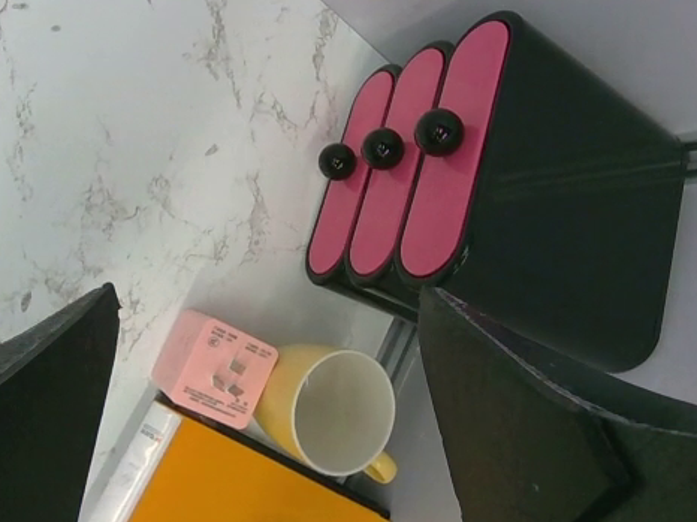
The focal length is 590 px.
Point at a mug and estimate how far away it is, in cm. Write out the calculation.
Position in the image: (335, 410)
Edge pixels: (267, 382), (391, 433)
Size in pixels = sqrt((391 - 267)^2 + (433 - 382)^2) = 134 px
Real size: about 9.1 cm
Depth = focal length * real size / size in pixels = 590 * 9.1 / 134 = 40.1 cm
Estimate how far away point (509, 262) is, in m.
0.34
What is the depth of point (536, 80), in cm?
36.6
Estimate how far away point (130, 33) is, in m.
0.44
